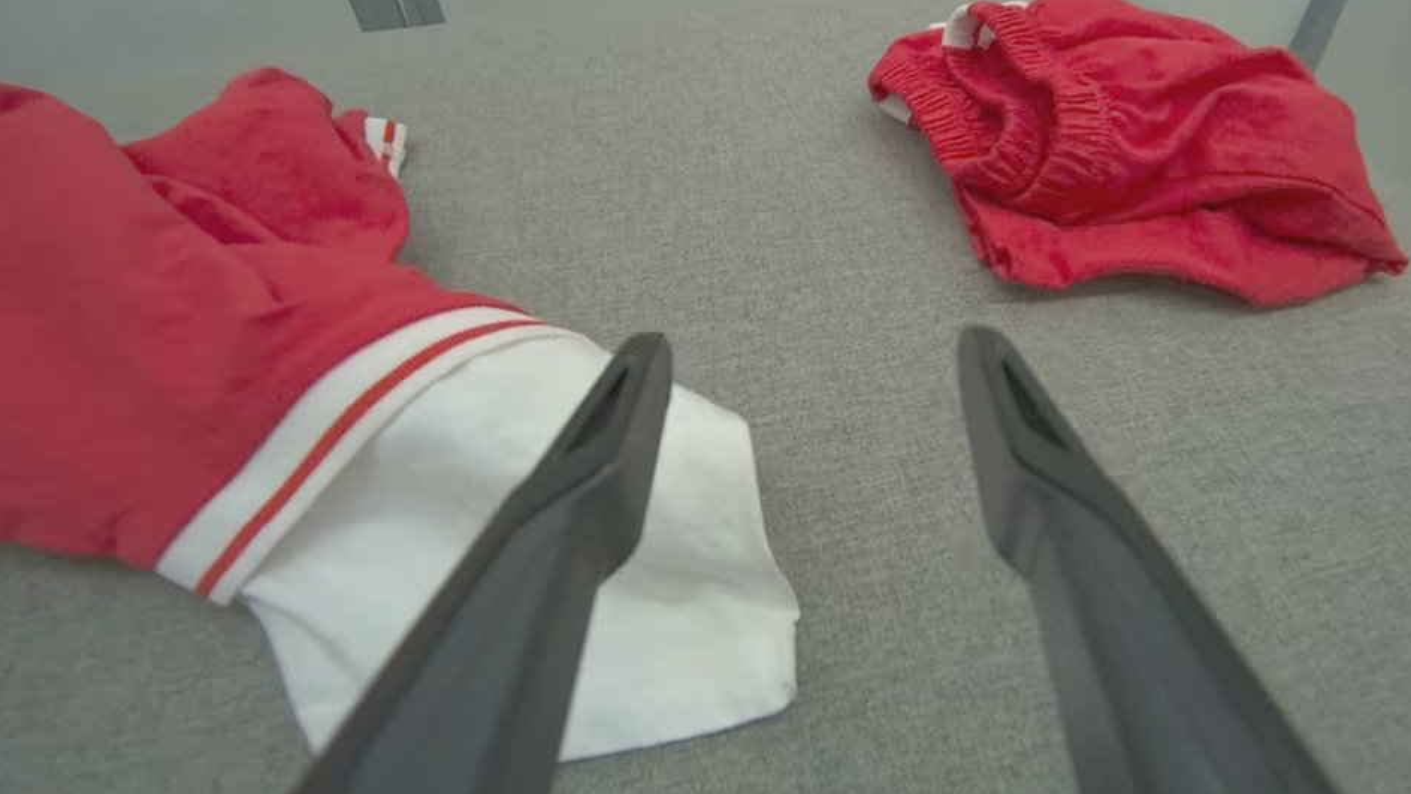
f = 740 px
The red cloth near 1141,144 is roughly 14.4 cm across.
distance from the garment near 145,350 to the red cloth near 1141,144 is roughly 28.5 cm
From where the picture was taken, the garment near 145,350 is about 16.6 cm away.
